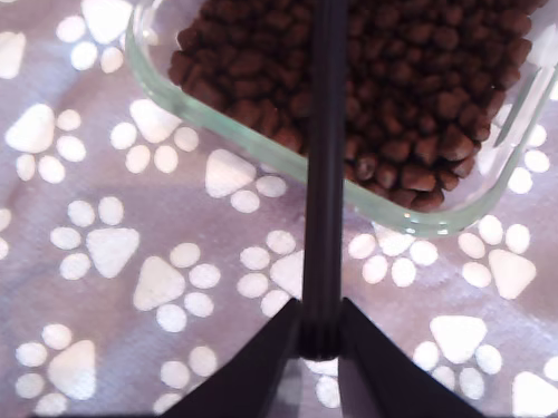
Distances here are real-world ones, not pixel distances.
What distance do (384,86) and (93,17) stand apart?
118 mm

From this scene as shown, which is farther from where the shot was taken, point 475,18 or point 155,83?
point 475,18

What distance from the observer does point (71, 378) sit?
0.625 ft

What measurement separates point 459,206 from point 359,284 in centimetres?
6.7

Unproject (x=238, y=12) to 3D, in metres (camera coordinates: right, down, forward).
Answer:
(-0.013, -0.064, 0.166)

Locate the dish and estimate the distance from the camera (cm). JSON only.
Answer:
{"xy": [427, 49], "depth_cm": 16.8}

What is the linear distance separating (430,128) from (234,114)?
60 mm

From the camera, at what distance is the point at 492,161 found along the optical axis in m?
0.140

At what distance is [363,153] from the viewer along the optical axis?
15.6 centimetres

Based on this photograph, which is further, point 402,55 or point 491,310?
point 491,310

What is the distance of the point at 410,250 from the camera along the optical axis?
194 millimetres

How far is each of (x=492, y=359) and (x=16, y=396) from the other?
0.578ft

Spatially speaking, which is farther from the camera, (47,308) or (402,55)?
(47,308)

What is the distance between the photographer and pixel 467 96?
0.159m

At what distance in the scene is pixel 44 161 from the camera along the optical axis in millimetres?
202

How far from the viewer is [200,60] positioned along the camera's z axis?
6.27 inches

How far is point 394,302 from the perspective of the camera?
192 millimetres

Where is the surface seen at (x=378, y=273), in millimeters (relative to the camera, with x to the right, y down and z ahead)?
(39, 25, 194)
